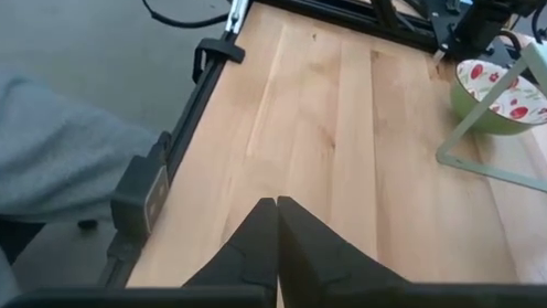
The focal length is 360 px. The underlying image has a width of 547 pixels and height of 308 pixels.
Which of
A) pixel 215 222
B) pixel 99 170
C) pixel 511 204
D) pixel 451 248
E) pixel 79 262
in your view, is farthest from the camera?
pixel 79 262

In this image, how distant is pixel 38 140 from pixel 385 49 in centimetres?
55.3

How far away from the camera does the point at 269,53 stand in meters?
0.493

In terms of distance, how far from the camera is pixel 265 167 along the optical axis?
0.361 m

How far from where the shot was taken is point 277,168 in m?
0.364

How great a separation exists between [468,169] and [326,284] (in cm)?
43.0

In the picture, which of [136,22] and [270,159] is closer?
[270,159]

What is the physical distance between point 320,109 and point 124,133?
346 mm

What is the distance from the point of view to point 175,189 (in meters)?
0.317

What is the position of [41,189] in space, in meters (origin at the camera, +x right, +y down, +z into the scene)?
(-0.345, 0.053, 0.500)

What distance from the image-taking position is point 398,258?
13.02 inches

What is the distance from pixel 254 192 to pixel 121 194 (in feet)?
0.425

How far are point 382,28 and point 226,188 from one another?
1.333 feet

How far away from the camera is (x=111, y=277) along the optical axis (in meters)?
0.252

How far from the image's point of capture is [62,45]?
1.651 m

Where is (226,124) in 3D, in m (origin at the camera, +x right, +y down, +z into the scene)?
(-0.052, -0.032, 0.387)

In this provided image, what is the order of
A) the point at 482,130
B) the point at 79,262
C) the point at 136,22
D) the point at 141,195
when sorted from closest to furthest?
the point at 141,195 < the point at 482,130 < the point at 79,262 < the point at 136,22

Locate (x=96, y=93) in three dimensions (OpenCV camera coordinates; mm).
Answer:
(-778, -266, 1501)

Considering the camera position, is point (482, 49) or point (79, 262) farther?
point (79, 262)

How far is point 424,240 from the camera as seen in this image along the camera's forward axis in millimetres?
352

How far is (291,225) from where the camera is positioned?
0.085m

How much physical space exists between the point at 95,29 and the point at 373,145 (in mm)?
1844

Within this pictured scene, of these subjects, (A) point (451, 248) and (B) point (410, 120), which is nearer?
(A) point (451, 248)
